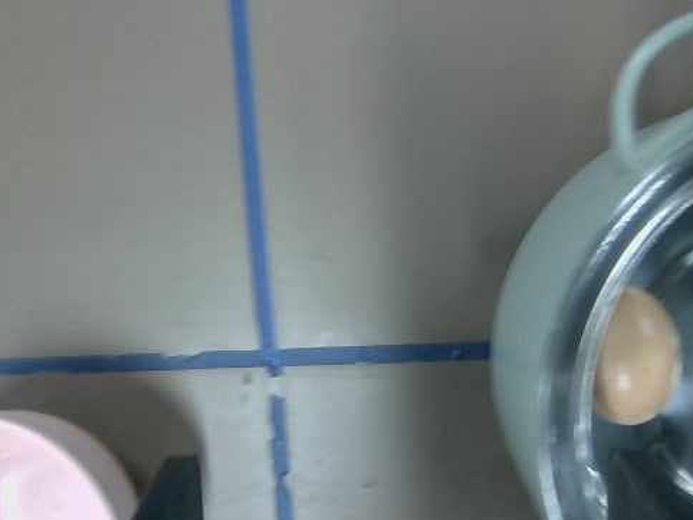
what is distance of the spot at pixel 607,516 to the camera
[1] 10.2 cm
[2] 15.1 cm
2
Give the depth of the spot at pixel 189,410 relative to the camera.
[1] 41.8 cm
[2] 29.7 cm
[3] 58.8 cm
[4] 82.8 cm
1
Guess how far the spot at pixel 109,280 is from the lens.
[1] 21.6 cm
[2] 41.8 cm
2
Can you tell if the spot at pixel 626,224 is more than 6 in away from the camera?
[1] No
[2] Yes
2
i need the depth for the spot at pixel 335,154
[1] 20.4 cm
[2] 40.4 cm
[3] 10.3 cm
2
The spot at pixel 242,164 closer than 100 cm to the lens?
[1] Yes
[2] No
1
